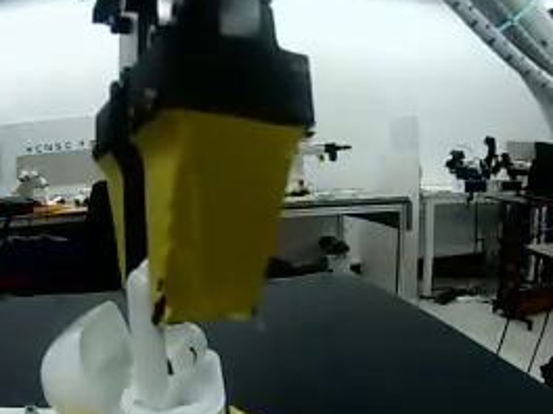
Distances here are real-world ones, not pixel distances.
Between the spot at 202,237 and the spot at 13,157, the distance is 3.27 m.
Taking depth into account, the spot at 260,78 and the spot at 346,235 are 3.39 m apart.
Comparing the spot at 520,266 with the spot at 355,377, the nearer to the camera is the spot at 355,377.
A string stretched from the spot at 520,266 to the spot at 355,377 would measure 2.86 m.
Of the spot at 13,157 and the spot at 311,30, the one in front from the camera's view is the spot at 13,157.
